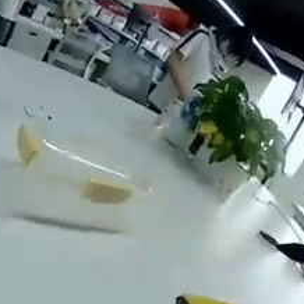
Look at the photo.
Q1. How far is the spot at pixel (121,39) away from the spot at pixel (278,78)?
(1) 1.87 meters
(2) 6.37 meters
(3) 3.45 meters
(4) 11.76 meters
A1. 3

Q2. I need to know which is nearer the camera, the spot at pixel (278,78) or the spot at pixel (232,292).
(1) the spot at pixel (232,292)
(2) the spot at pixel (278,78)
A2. 1

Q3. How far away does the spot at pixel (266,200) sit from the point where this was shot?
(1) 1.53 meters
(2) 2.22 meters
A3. 1

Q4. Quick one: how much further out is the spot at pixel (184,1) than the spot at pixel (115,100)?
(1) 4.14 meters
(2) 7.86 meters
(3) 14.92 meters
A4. 1

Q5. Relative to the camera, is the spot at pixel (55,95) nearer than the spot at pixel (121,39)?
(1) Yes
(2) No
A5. 1

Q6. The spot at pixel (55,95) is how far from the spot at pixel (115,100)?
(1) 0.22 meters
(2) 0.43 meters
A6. 2

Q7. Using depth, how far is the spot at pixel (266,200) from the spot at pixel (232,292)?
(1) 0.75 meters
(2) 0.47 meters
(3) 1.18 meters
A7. 3

